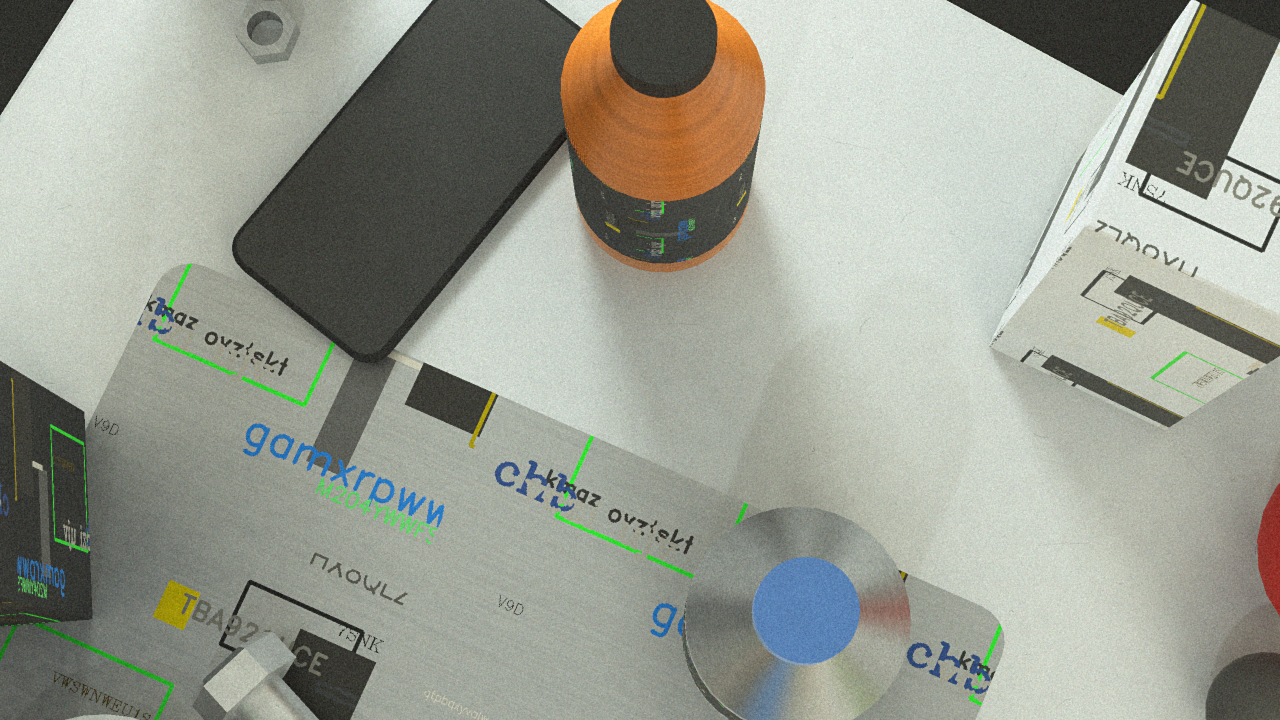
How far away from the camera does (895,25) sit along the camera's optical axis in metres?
0.825

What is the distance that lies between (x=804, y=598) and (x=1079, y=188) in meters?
0.166

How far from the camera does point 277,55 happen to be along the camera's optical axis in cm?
81.8

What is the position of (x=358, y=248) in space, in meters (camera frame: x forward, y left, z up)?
(0.804, 0.098, 0.039)

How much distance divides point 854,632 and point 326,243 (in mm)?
256

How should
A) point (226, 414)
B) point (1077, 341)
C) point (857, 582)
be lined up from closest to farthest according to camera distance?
1. point (857, 582)
2. point (1077, 341)
3. point (226, 414)

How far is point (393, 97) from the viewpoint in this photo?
2.669ft

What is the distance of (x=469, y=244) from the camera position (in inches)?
31.68

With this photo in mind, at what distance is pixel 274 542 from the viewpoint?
796 mm

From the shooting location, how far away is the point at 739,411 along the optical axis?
80.2cm

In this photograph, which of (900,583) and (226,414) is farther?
(226,414)

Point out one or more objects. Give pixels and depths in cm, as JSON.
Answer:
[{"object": "phone", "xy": [413, 171], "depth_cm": 80.9}]

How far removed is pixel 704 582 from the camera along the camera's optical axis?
0.693m

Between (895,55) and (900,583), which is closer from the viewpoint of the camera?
(900,583)

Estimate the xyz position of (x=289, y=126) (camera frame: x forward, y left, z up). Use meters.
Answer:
(0.821, 0.124, 0.083)

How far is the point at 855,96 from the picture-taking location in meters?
0.821

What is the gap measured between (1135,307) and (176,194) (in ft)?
1.120

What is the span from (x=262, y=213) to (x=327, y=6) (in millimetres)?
81
